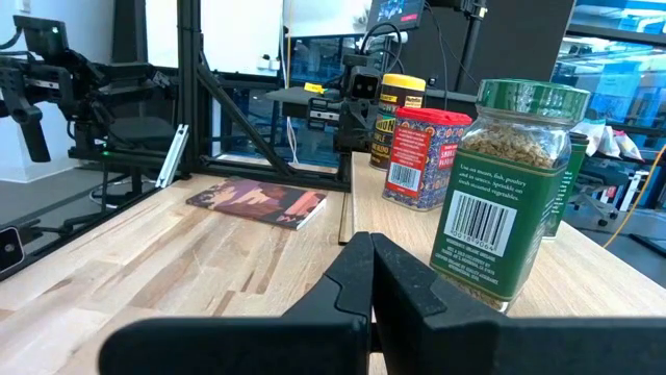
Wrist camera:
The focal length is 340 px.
- How far into the scene is the spot at pixel (128, 210), counting from the camera? Answer in m.
- From the lens, the spot at pixel (128, 210) is about 0.54 meters away.
- How far into the scene is the spot at pixel (13, 313), counting from the camera? Answer in m.
- From the lens, the spot at pixel (13, 313) is about 0.32 meters away.
- How far into the scene is the spot at pixel (332, 102), counting from the camera? Answer in m.
- From the lens, the spot at pixel (332, 102) is about 0.55 meters away.
- How far into the scene is the spot at pixel (646, 195), counting from the camera? Answer in m.
- From the lens, the spot at pixel (646, 195) is about 3.14 meters away.
- How far into the scene is the spot at pixel (343, 24), counting from the camera? Answer in m.
- From the lens, the spot at pixel (343, 24) is about 2.98 meters away.
- How far into the scene is the spot at pixel (581, 18), counting from the camera? Answer in m.
- From the lens, the spot at pixel (581, 18) is about 2.89 meters away.
- How far is the spot at pixel (635, 29) from me, looking through this camera? Answer in m.
- The image puts the spot at pixel (635, 29) at a depth of 2.93 meters.
- Roughly how far is the spot at pixel (635, 29) from the spot at pixel (128, 210) in the actual scene? Answer in m.
- The distance separating the spot at pixel (635, 29) and the spot at pixel (128, 210) is roughly 4.05 meters.
